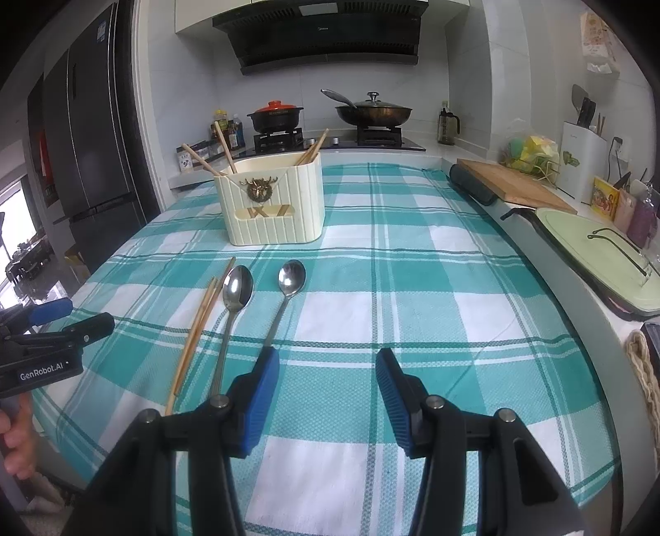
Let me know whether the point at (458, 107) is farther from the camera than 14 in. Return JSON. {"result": true}
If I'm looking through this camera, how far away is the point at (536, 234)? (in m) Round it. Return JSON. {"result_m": 0.27}
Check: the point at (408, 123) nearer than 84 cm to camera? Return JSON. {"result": false}
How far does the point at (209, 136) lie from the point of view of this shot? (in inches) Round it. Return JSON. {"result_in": 41}
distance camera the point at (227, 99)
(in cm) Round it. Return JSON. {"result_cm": 106}
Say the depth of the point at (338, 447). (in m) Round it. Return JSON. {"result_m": 0.16}
